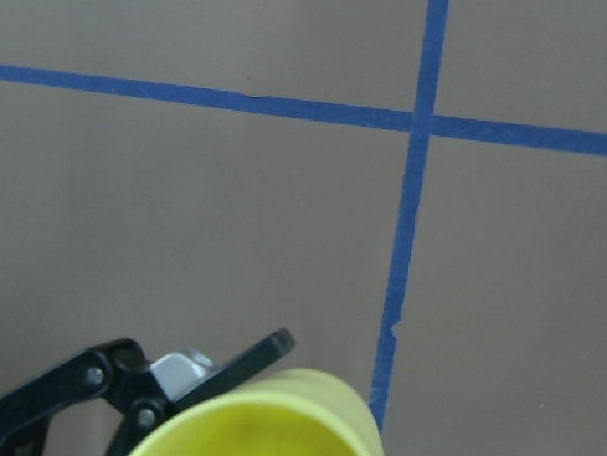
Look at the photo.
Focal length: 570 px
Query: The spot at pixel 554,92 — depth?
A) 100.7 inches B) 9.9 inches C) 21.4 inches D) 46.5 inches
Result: B) 9.9 inches
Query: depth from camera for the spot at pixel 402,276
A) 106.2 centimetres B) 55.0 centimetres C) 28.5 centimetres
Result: C) 28.5 centimetres
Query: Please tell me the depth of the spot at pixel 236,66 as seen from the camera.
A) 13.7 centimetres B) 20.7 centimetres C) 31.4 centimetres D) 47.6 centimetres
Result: C) 31.4 centimetres
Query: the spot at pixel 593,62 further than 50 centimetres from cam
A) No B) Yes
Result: A) No
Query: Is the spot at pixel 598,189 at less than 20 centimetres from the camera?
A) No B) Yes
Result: A) No
